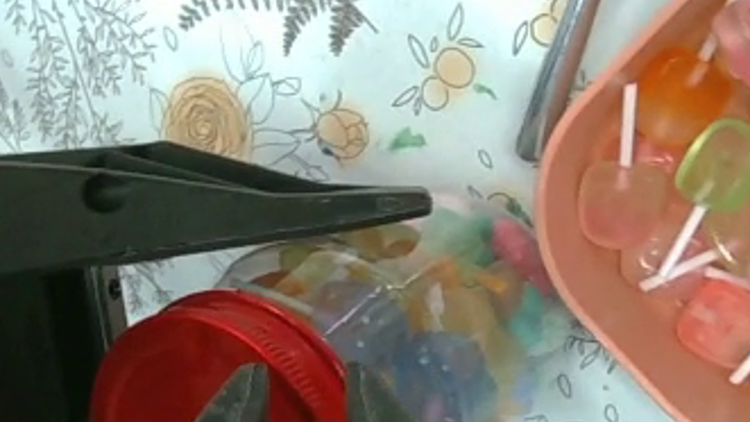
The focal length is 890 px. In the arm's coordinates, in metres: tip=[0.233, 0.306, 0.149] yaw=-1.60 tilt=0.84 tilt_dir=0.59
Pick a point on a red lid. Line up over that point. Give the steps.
Red lid: at (168, 364)
Spot straight below the gripper: (532, 266)
Offset right in the image ≈ -0.036 m
Offset up in the image ≈ -0.004 m
Image right, in the arm's axes = (cos(yaw), sin(yaw)) = (cos(-1.60), sin(-1.60)) = (-0.029, -1.000)
Image up, in the arm's axes = (-sin(yaw), cos(yaw)) = (1.000, -0.029)
Move = offset right · image right + offset up · image up = -0.036 · (-0.029, -1.000) + (-0.004) · (1.000, -0.029) = (-0.003, 0.036) m
New position = tip + move = (0.233, 0.306) + (-0.003, 0.036) = (0.230, 0.342) m
Distance to move = √((-0.003)² + 0.036²) = 0.036 m
Lined up already (within 0.02 m)? 0.036 ≥ 0.02, so no
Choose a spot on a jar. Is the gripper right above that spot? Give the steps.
Jar: at (436, 300)
Spot straight below the gripper: (532, 266)
Offset right in the image ≈ -0.008 m
Offset up in the image ≈ -0.001 m
Image right, in the arm's axes = (cos(yaw), sin(yaw)) = (cos(-1.60), sin(-1.60)) = (-0.029, -1.000)
Image up, in the arm's axes = (-sin(yaw), cos(yaw)) = (1.000, -0.029)
Move = offset right · image right + offset up · image up = -0.008 · (-0.029, -1.000) + (-0.001) · (1.000, -0.029) = (-0.001, 0.008) m
New position = tip + move = (0.233, 0.306) + (-0.001, 0.008) = (0.232, 0.314) m
Distance to move = √((-0.001)² + 0.008²) = 0.008 m
Lined up (within 0.02 m)? 0.008 < 0.02, so yes
